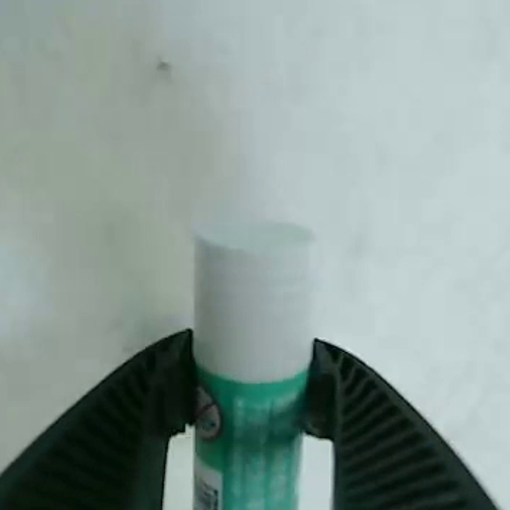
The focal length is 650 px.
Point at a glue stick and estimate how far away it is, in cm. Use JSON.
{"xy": [252, 334], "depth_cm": 11.7}
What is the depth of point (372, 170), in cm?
16.0
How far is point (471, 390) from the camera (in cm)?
17.6
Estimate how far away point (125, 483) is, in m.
0.093
